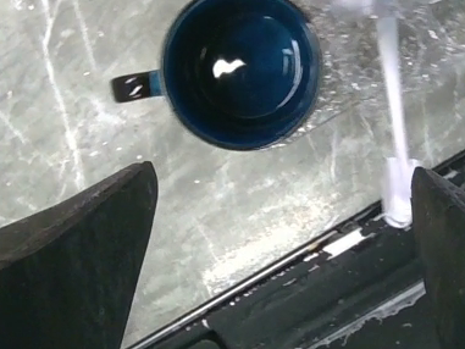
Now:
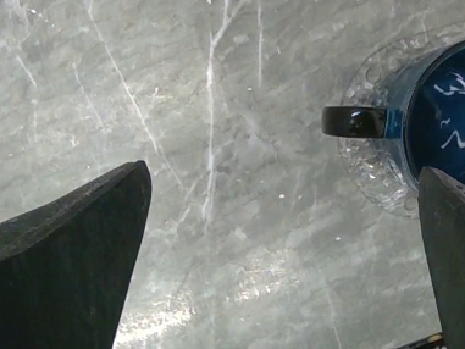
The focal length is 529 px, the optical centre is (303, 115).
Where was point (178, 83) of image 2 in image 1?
[26, 83]
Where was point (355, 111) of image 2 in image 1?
[130, 78]
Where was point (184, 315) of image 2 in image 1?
hidden
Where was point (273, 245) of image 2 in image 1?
hidden
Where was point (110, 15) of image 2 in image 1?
out of view
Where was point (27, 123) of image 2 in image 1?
out of view
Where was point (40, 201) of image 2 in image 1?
out of view
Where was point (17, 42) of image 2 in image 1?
out of view
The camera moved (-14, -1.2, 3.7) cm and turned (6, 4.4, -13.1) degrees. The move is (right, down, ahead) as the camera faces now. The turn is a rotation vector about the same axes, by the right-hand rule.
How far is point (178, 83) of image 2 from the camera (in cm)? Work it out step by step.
Same point in image 1: (26, 83)
Lens distortion: small
Corrected for the turn = (26, 83) rotated by (-6, -4.4, 13.1) degrees = (-17, 69)
Parallax in x = -17 - 178 = -195 px
Pixels from centre = -17 - 303 = -320 px
Depth = (focal length * move right - pixels from centre * move ahead) / parallax = (529 * (-14) - (-320) * 3.7) / (-195) = (-7406 - (-1184)) / (-195) = -6222 / (-195) = 31.9 cm
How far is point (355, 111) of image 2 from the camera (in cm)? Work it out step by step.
Same point in image 1: (130, 78)
Lens distortion: small
Corrected for the turn = (130, 78) rotated by (-6, -4.4, 13.1) degrees = (92, 89)
Parallax in x = 92 - 355 = -263 px
Pixels from centre = 92 - 303 = -211 px
Depth = (focal length * move right - pixels from centre * move ahead) / parallax = (529 * (-14) - (-211) * 3.7) / (-263) = (-7406 - (-780.7)) / (-263) = -6625.3 / (-263) = 25.2 cm
